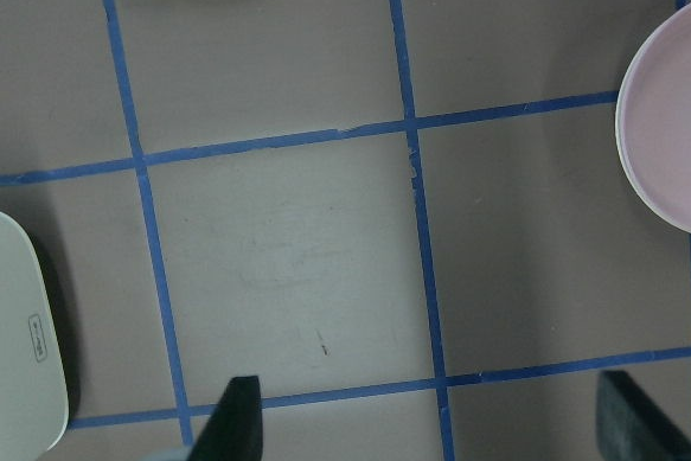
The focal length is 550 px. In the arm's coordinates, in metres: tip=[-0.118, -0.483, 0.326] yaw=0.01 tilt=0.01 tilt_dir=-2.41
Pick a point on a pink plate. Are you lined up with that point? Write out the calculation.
Pink plate: pixel (689, 96)
Going straight down, the gripper lands at: (400, 209)
Gap right in the image ≈ 0.248 m
Gap up in the image ≈ 0.098 m
Image right, in the arm's axes = (cos(yaw), sin(yaw)) = (cos(0.01), sin(0.01)) = (1.000, 0.010)
Image up, in the arm's axes = (-sin(yaw), cos(yaw)) = (-0.010, 1.000)
Move = gap right × image right + gap up × image up = 0.248 × (1.000, 0.010) + 0.098 × (-0.010, 1.000) = (0.247, 0.100) m
Goal = tip + move = (-0.118, -0.483) + (0.247, 0.100) = (0.129, -0.383) m
Distance to move = √(0.247² + 0.100²) = 0.266 m
Lined up (within 0.02 m)? 0.266 ≥ 0.02, so no
